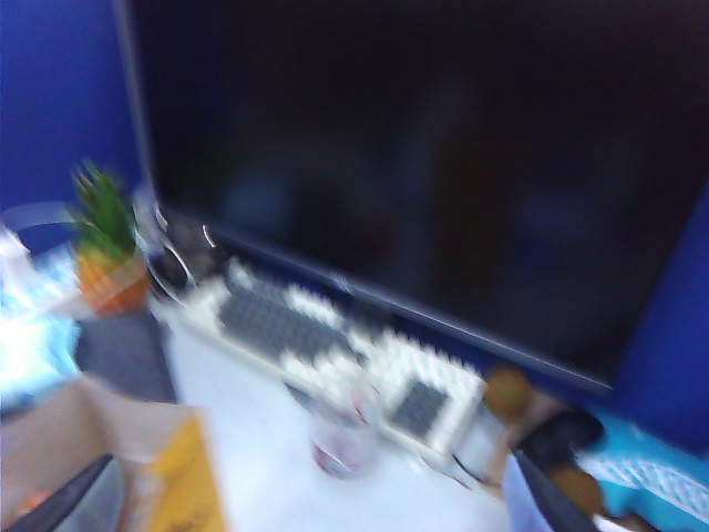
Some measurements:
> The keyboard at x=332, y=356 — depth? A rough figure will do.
69 centimetres, roughly.
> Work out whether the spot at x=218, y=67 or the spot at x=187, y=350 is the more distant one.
The spot at x=187, y=350 is the farther one.
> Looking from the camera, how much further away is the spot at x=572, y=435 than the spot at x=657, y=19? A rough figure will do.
23 centimetres more distance.
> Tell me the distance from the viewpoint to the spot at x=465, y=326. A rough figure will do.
I'd say 55 centimetres.
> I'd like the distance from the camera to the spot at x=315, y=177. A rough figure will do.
56 centimetres from the camera.
